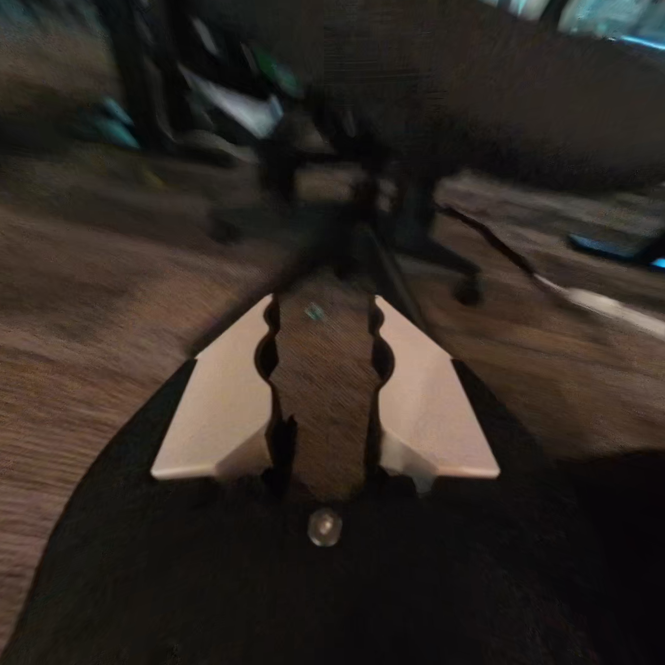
What's the depth to pixel <571, 392> (metres)? Round it. Reply in plain English.
Answer:
The distance between the lens and pixel <571, 392> is 0.62 metres.
How do pixel <128, 586> and pixel <664, 34> compare, which is closer to the camera? Reply in plain English.
Answer:
From the camera's viewpoint, the closer of pixel <128, 586> and pixel <664, 34> is pixel <128, 586>.
camera to pixel <43, 194> distance pls
I need it in metres. Round it. Reply in plain English.
Answer:
Measured from the camera, pixel <43, 194> is 0.70 metres away.
In terms of distance to the camera, which is greater: pixel <454, 292> or pixel <620, 458>? Reply in plain English.
Answer:
Seen from the camera, of pixel <454, 292> and pixel <620, 458> the further one is pixel <454, 292>.
